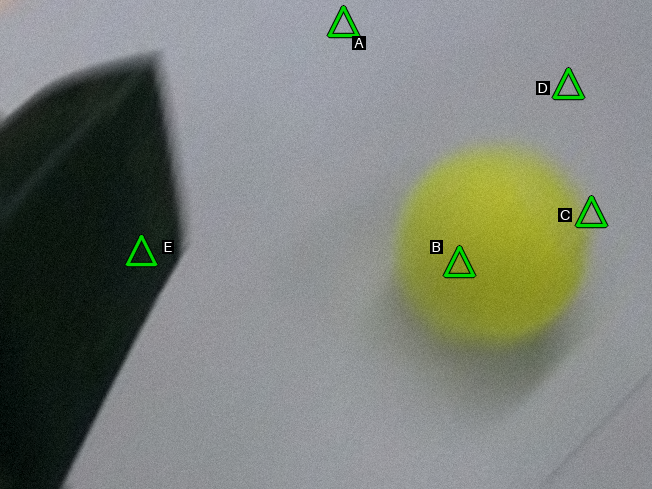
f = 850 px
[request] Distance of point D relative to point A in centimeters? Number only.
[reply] 11.0
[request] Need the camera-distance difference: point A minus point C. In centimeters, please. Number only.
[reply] 5.5
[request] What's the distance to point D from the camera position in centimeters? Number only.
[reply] 37.8
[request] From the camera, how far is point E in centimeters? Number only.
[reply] 9.6
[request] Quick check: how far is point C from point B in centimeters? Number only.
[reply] 10.3
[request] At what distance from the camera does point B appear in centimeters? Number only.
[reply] 26.2
